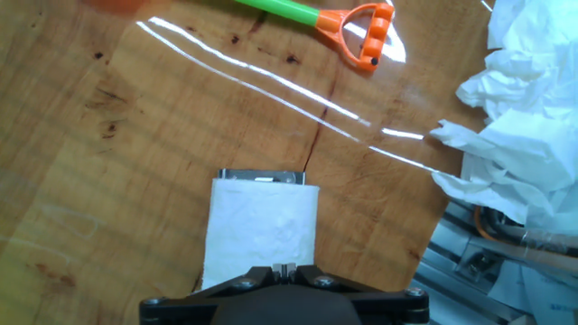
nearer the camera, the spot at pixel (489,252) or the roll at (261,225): roll at (261,225)
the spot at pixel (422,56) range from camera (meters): 0.499
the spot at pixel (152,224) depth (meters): 0.480
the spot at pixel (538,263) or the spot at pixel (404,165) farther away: spot at pixel (404,165)
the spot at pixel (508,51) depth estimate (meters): 0.440
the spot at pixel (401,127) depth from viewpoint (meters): 0.491
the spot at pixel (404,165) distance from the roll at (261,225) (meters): 0.210
